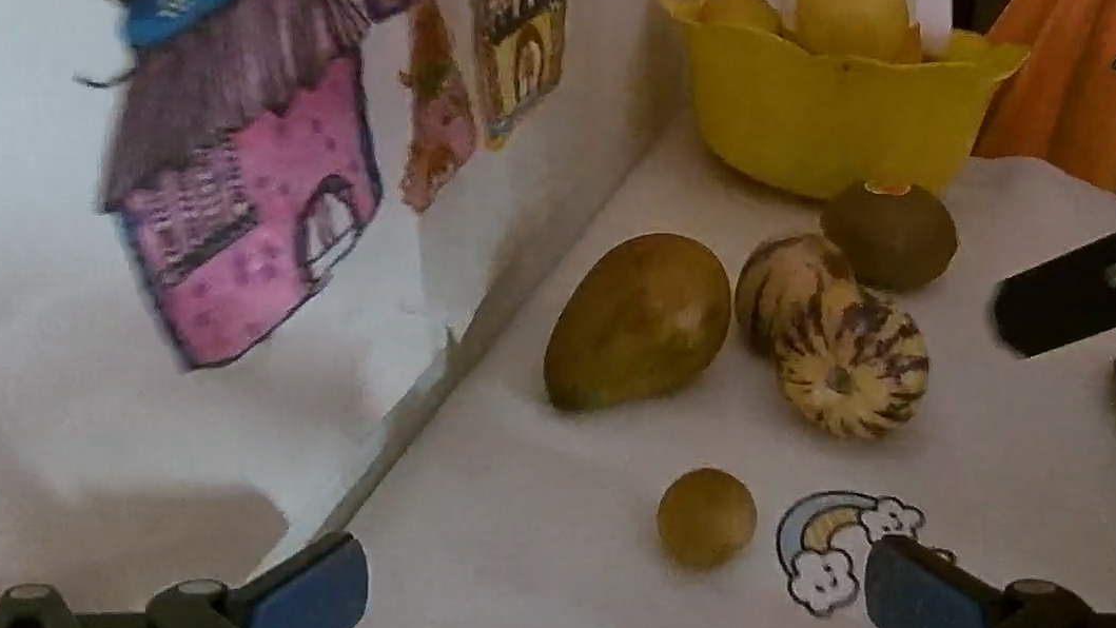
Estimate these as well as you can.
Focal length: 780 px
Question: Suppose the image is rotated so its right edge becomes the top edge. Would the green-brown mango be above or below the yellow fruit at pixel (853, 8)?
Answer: Below.

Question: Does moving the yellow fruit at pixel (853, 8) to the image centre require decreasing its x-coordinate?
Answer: Yes.

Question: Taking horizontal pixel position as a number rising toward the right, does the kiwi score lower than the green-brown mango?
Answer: No.

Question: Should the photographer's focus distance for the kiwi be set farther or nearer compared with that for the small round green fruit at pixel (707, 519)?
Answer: Farther.

